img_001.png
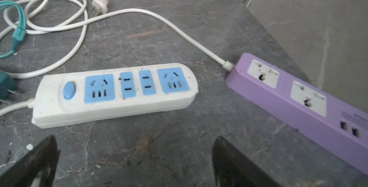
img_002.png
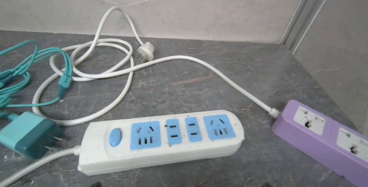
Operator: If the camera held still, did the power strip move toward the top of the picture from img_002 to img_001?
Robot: yes
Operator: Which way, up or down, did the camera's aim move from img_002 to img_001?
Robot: down
